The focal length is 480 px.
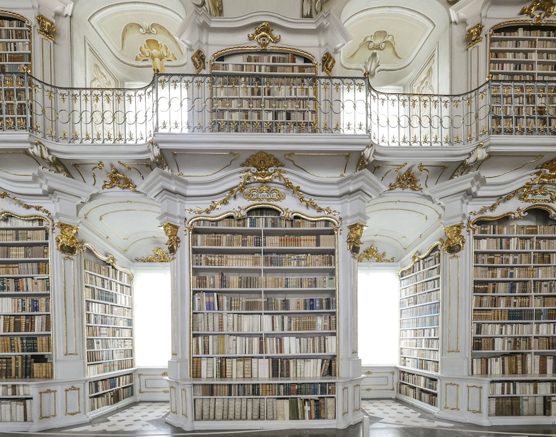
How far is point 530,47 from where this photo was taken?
6.93m

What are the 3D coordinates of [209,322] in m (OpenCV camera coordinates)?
(-0.84, 1.28, 5.94)

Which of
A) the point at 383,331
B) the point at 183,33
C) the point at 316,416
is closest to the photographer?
the point at 316,416

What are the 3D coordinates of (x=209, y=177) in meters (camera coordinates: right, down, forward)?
(-0.86, -0.52, 6.11)

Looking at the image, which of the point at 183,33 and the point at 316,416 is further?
the point at 183,33

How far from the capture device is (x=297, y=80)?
6.46 metres

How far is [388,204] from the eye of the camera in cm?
700

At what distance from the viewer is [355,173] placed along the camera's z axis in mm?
5887

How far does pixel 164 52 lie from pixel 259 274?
4706mm

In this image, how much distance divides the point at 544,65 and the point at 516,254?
275cm

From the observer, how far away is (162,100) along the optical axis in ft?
28.2

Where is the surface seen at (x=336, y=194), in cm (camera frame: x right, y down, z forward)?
(74, -31, 618)

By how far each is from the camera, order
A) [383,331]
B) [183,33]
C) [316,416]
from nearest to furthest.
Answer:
1. [316,416]
2. [183,33]
3. [383,331]

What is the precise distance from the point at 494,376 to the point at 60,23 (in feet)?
24.6

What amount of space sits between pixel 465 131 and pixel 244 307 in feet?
12.8

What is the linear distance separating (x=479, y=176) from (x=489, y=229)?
33.7 inches

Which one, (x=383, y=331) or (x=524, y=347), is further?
(x=383, y=331)

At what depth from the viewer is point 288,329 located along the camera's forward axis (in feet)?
19.7

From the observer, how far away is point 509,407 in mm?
5996

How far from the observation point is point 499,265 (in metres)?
6.43

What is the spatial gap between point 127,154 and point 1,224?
1.89 m

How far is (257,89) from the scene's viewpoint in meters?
6.30
